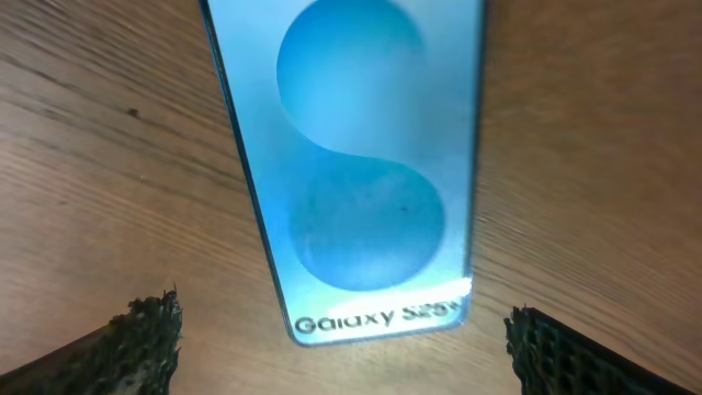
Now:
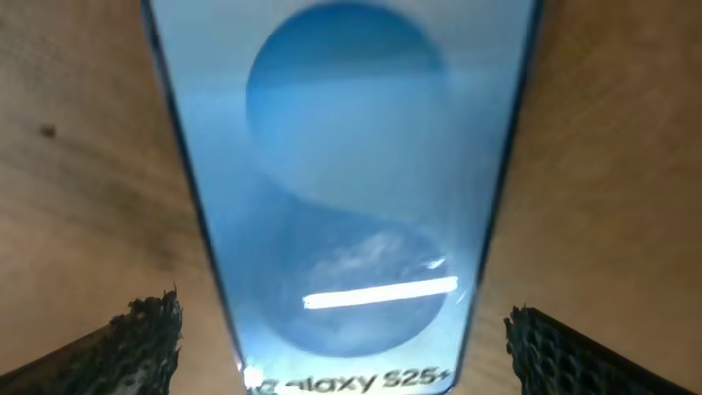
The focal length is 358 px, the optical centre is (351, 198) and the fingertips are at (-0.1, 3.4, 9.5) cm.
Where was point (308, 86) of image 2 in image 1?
[322, 58]
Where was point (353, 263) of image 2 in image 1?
[367, 204]
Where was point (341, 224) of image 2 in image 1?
[354, 170]
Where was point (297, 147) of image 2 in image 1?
[317, 108]
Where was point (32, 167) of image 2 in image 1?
[121, 141]
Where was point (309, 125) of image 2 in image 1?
[325, 89]
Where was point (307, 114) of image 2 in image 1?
[323, 81]
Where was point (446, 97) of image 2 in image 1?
[424, 60]
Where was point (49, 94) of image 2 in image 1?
[134, 85]
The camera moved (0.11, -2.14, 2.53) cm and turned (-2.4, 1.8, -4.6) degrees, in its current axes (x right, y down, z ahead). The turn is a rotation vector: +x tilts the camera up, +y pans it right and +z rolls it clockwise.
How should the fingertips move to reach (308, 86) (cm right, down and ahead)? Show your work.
In image 1: (322, 58)
Lens distortion: small
With the camera's turn undone = (322, 58) rotated by (2.4, -1.8, 4.6) degrees = (322, 38)
Disparity in y = 38 - 86 = -48 px
Pixels from centre = 38 - 198 = -160 px
Depth = (focal length × move down - pixels from centre × move ahead) / disparity = (358 × (-2.14) - (-160) × 2.53) / (-48) = (-766.12 - (-404.8)) / (-48) = -361.32 / (-48) = 7.5 cm
Right of the camera = (x - centre x) × depth / focal length = (308 - 351) × 7.5 / 358 = -0.9 cm
Down from the camera = (y - centre y) × depth / focal length = (86 - 198) × 7.5 / 358 = -2.3 cm
From the fingertips = (right, down, depth) - fingertips = (-0.9, -2.3, 7.5) - (-0.1, 3.4, 9.5) = (-0.8, -5.7, -2.0) cm
Is that point where the fingertips would close? no
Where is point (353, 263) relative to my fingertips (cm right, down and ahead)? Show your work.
In image 1: (367, 204)
Lens distortion: small
With the camera's turn undone = (367, 204) rotated by (2.4, -1.8, 4.6) degrees = (356, 190)
Disparity in y = 190 - 263 = -73 px
Pixels from centre = 190 - 198 = -8 px
Depth = (focal length × move down - pixels from centre × move ahead) / disparity = (358 × (-2.14) - (-8) × 2.53) / (-73) = (-766.12 - (-20.24)) / (-73) = -745.88 / (-73) = 10.2 cm
Right of the camera = (x - centre x) × depth / focal length = (353 - 351) × 10.2 / 358 = 0.1 cm
Down from the camera = (y - centre y) × depth / focal length = (263 - 198) × 10.2 / 358 = 1.9 cm
From the fingertips = (right, down, depth) - fingertips = (0.1, 1.9, 10.2) - (-0.1, 3.4, 9.5) = (0.2, -1.5, 0.7) cm
Is that point where the fingertips would close? maybe
